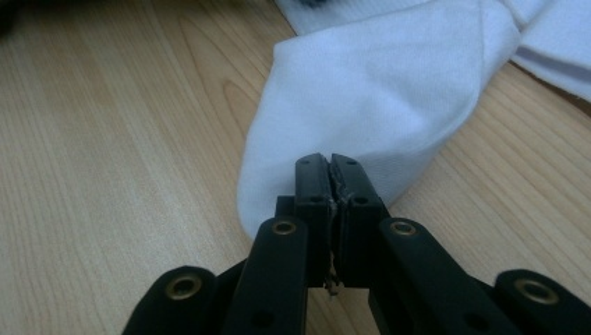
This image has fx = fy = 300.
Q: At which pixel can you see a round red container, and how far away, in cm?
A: not visible
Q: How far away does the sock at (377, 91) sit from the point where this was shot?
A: approx. 10.9 centimetres
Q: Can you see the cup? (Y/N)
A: N
